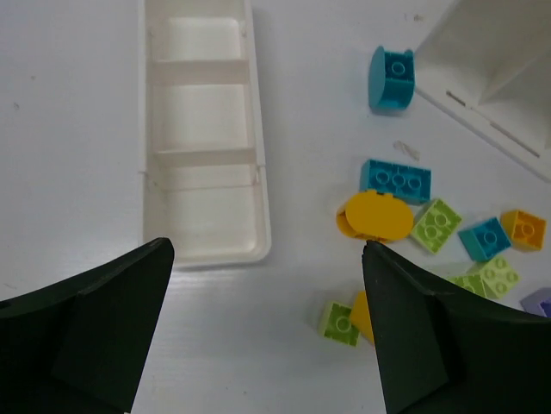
**Question:** If we only count the gripper's forward direction, how far is the orange lego at pixel (525, 228) from the fingertips in mm? No need to be exact.
**Answer:** about 116 millimetres

**Question:** If we only count the gripper's forward direction, how far is the narrow white tray at pixel (205, 196) from the fingertips in mm? No need to be exact.
**Answer:** about 129 millimetres

**Question:** If we only count the gripper's forward direction, how far is the small lime brick at pixel (337, 328) from the fingertips in mm? No need to be exact.
**Answer:** about 23 millimetres

**Question:** Which side would I find the narrow white tray at pixel (205, 196) on relative to my fingers, left or right?
**Answer:** left

**Question:** What direction, left or right, puts the gripper in line with the orange lego at pixel (525, 228)?
**Answer:** right

